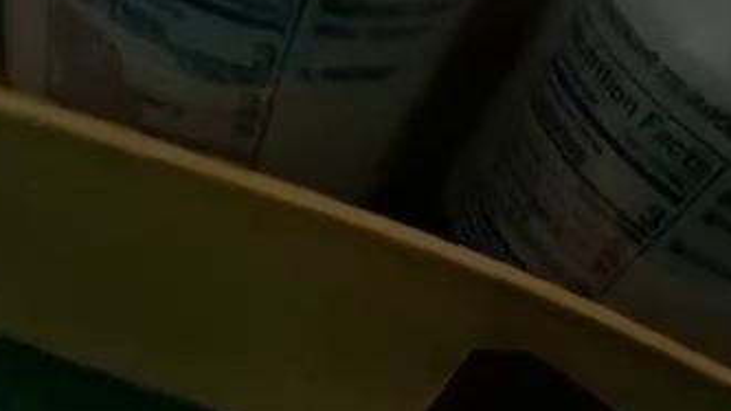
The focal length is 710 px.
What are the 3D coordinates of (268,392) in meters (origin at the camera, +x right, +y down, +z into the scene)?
(-0.019, 0.036, 0.138)

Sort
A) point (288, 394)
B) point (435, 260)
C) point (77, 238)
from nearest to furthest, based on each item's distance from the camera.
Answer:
point (435, 260), point (77, 238), point (288, 394)

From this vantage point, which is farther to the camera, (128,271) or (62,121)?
(128,271)

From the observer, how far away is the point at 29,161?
98 mm

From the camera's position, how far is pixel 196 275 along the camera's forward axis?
0.361ft

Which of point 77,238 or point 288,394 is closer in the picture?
point 77,238

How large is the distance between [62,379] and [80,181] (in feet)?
0.235

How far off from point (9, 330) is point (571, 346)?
11.2 cm

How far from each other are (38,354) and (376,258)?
96 millimetres

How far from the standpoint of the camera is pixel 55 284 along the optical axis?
0.125 metres

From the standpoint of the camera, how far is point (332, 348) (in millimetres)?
117

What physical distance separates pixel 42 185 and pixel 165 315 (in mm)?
32

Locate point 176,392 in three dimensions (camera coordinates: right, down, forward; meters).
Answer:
(-0.039, 0.039, 0.151)

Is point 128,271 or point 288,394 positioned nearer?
point 128,271

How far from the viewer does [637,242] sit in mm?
105

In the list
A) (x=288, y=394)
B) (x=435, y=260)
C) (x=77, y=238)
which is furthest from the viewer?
(x=288, y=394)

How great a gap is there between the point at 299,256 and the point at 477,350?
0.030 meters

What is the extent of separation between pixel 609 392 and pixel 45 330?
107 millimetres

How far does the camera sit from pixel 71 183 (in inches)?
3.89

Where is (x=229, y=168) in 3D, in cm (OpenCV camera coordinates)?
(-1.7, -0.4, 9.1)

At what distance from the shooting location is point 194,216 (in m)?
0.097

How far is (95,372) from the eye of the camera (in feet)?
0.506

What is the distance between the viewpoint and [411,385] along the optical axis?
12.0 centimetres
